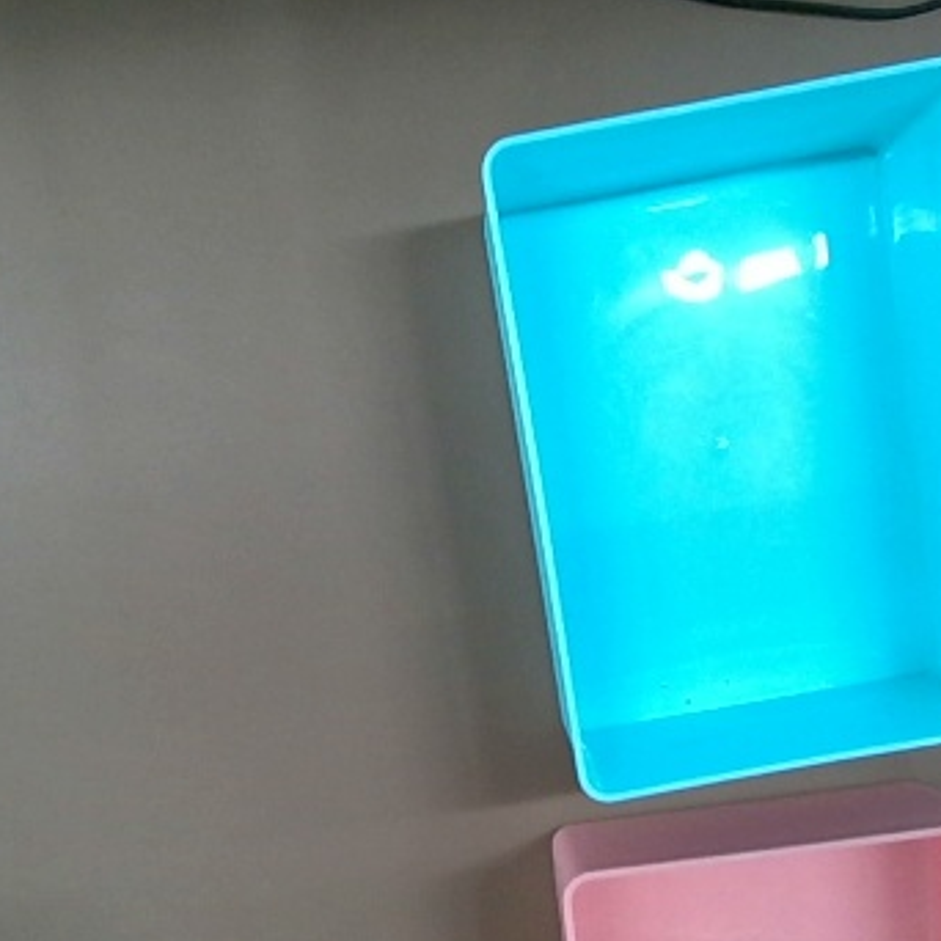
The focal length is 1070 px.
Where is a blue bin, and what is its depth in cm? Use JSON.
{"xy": [763, 414], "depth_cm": 59.5}
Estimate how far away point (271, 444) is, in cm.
59.9
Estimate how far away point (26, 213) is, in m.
0.58
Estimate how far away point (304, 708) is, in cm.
61.7
